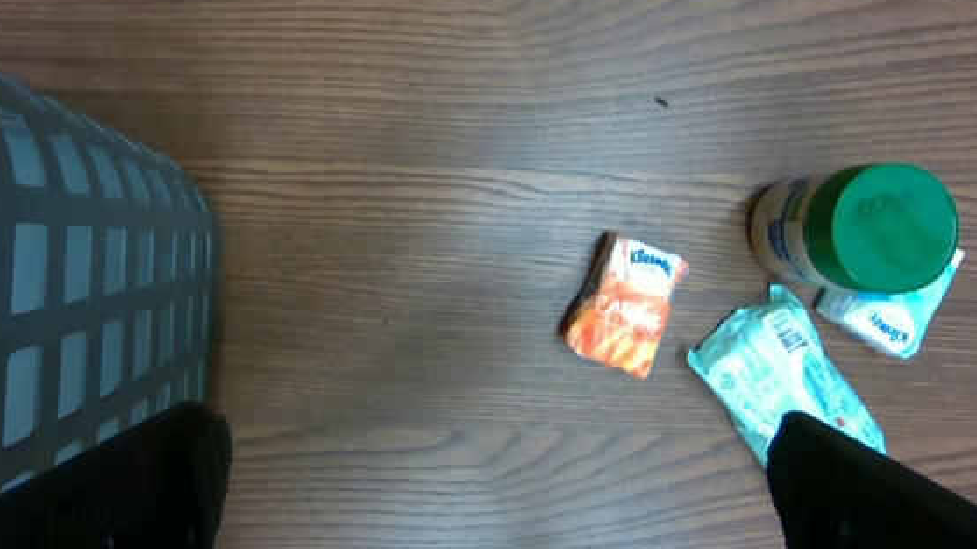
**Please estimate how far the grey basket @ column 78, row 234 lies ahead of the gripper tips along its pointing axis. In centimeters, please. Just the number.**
10.2

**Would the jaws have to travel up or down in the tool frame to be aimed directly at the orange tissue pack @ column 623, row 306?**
down

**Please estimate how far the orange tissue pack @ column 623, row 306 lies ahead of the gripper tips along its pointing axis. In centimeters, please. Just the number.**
20.5

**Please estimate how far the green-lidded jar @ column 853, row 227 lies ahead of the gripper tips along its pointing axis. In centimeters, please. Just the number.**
18.0

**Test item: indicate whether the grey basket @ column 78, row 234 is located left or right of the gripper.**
left

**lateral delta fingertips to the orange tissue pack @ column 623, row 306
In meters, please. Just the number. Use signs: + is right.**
+0.074

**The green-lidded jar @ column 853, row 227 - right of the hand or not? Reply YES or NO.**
YES

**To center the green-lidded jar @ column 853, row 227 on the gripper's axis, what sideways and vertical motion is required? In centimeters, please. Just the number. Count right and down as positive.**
(+17.6, +4.6)

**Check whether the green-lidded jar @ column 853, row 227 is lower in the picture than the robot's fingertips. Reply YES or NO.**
NO

